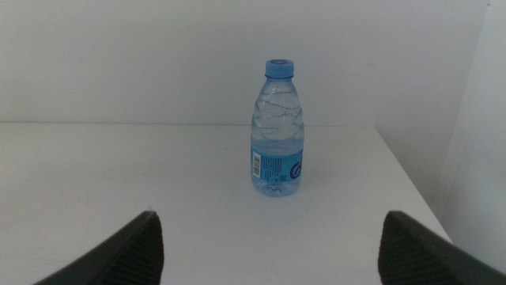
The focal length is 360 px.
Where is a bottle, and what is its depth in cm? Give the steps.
Pixel: (277, 119)
Opposite edges: (277, 59), (277, 195)
Size in pixels = 195 − 59 = 136 px
True size ≈ 16.5 cm
Depth = focal length × true size / size in pixels = 360 × 16.5 / 136 = 43.7 cm
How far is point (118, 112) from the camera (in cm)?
64.6
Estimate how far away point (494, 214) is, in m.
0.53
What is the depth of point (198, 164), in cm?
51.6
